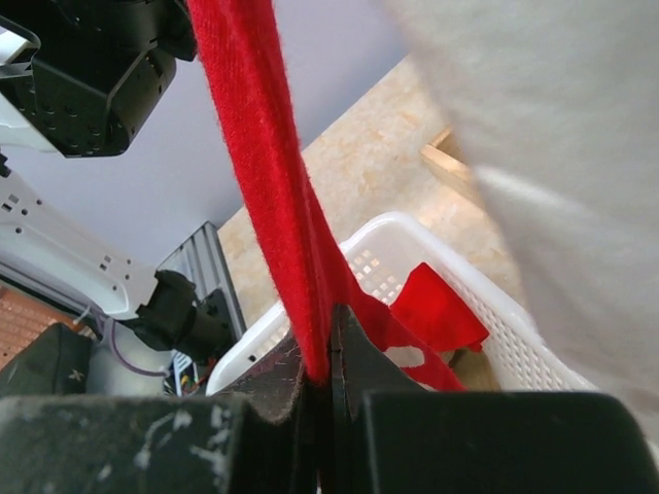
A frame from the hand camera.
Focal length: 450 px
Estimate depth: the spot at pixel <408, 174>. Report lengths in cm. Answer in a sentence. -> The camera is separated from the spot at pixel <408, 174> by 60.2 centimetres.
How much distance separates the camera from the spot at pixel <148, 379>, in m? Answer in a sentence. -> The spot at pixel <148, 379> sits 0.691 metres from the camera.
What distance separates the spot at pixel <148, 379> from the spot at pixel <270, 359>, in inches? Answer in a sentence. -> In the real scene, the spot at pixel <148, 379> and the spot at pixel <270, 359> are separated by 26.6 inches, point to point.
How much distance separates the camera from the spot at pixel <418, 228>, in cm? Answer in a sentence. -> The distance from the camera to the spot at pixel <418, 228> is 38.7 centimetres.
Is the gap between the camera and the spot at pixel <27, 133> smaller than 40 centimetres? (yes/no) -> Yes
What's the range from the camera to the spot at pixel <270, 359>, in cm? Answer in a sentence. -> Seen from the camera, the spot at pixel <270, 359> lies at a depth of 9.5 centimetres.
